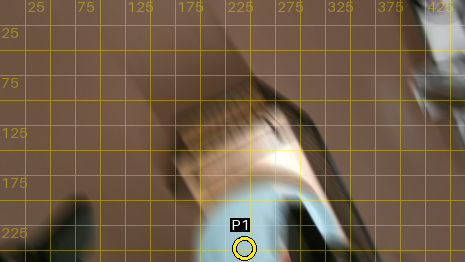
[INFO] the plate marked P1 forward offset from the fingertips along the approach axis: 26.2 cm.
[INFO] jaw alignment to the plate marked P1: Right by 5.7 cm / down by 16.8 cm.
